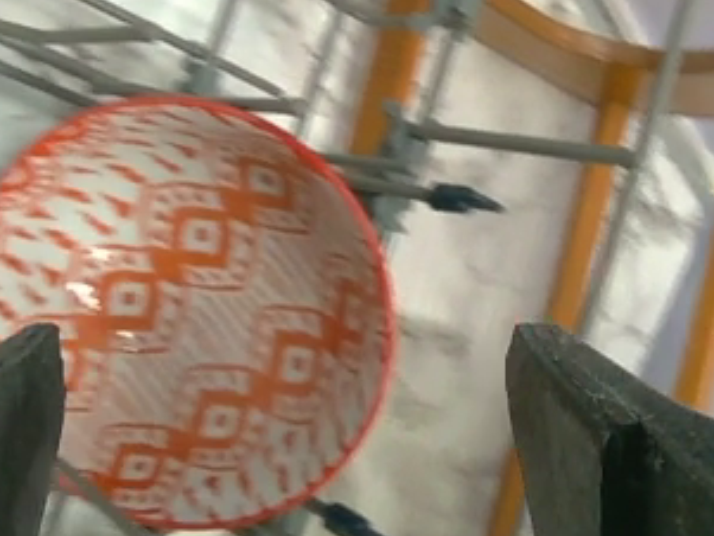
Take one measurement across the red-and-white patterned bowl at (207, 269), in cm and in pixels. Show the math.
Real size ≈ 11.6 cm
Edges: (44, 136), (335, 471)
Apparent size = √((335 − 44)² + (471 − 136)²) = 444 px
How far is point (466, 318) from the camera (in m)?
0.471
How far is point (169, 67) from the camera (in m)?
0.333
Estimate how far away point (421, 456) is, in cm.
46.2
